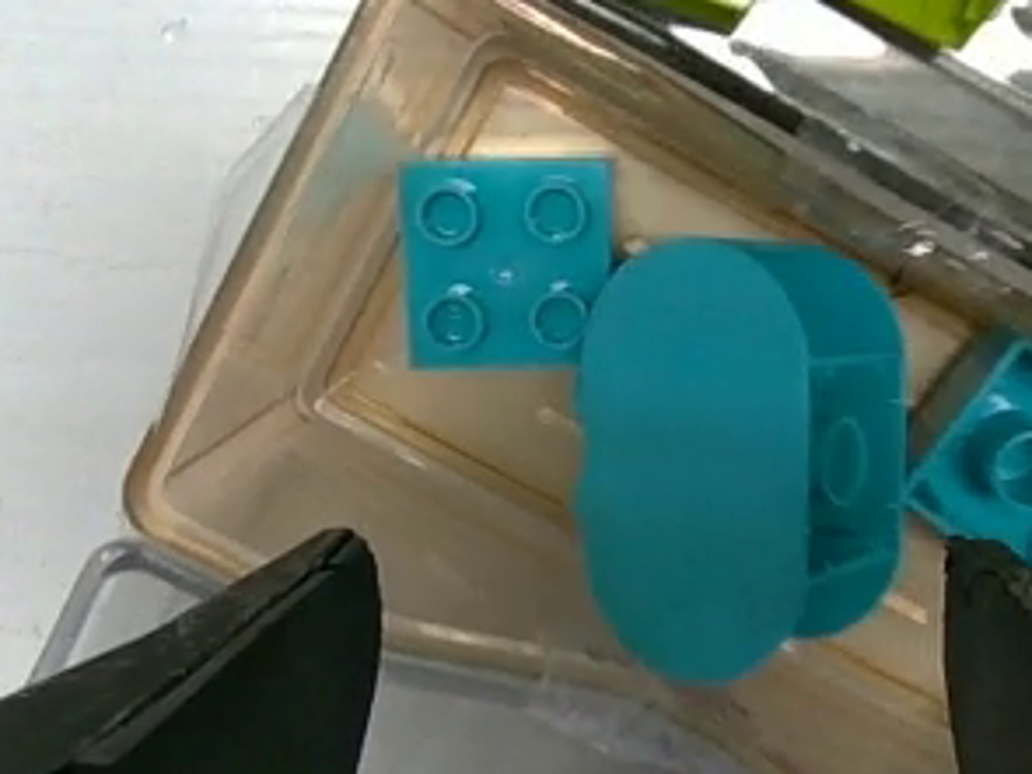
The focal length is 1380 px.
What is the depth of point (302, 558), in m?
0.13
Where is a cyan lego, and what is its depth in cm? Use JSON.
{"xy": [509, 239], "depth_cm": 20.4}
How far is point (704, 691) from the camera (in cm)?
20.4
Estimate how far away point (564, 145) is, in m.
0.22
